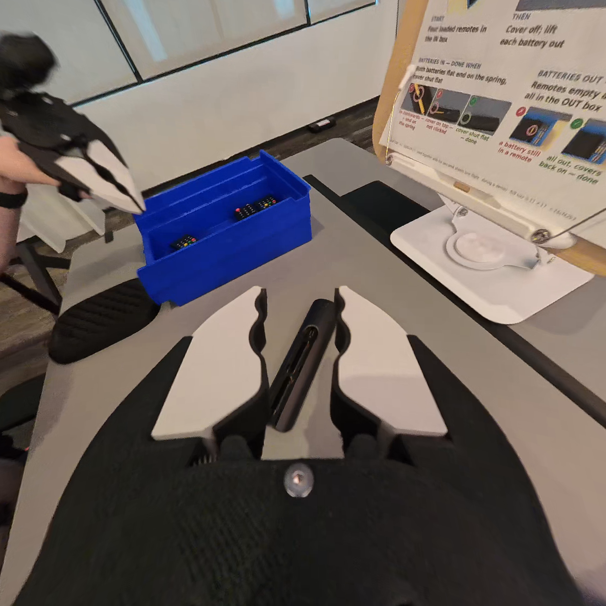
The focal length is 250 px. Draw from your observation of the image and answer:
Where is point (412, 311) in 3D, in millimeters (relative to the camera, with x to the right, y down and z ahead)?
(147, 12, 343)

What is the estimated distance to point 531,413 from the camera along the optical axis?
25.0cm

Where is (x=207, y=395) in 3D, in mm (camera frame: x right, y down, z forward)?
(-27, 26, 72)

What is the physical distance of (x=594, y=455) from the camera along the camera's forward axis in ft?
0.733

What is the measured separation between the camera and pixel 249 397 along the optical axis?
7.1 centimetres

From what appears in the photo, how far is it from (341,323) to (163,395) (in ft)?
0.211

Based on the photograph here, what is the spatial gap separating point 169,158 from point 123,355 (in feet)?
8.680

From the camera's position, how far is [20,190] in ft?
1.188

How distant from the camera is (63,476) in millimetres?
300

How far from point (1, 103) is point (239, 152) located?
272.0 cm

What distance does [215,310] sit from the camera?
0.414 m

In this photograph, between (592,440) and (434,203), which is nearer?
(592,440)

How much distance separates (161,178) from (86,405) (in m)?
2.723

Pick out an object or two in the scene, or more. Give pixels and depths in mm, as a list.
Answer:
- white stand (485, 288): 339 mm
- instruction board (491, 98): 226 mm
- bin (229, 259): 410 mm
- black remote (301, 360): 313 mm
- dark inset strip (387, 200): 502 mm

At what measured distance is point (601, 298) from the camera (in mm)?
304

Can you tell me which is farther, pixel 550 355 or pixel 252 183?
pixel 252 183

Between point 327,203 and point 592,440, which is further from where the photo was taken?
point 327,203

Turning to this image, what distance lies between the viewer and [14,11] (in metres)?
1.600
